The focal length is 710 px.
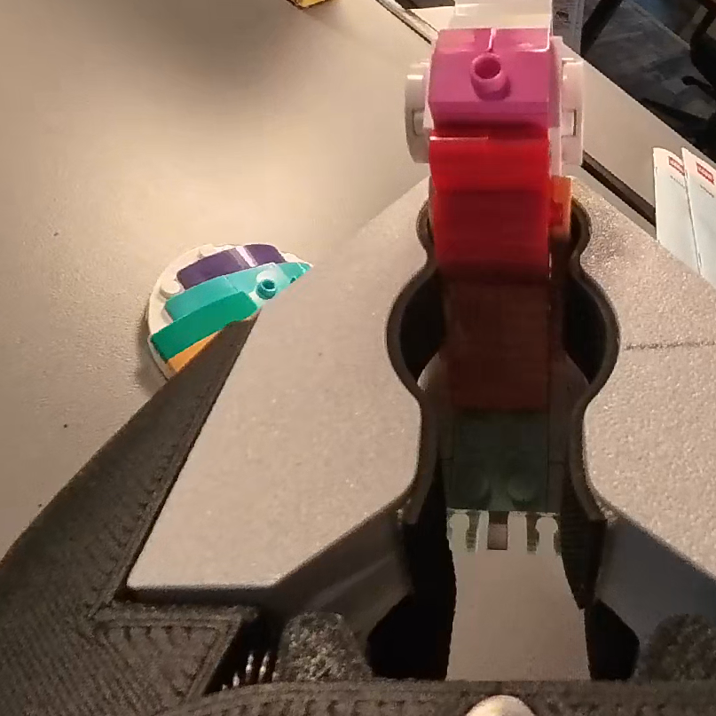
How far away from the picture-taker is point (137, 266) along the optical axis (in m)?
0.208

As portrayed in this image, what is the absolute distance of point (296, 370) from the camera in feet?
0.304

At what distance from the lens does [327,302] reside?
102mm

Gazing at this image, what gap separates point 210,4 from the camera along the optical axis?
0.314m

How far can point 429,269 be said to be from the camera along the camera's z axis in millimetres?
105

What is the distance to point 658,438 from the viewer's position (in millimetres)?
75

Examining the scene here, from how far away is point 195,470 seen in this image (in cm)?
8.3
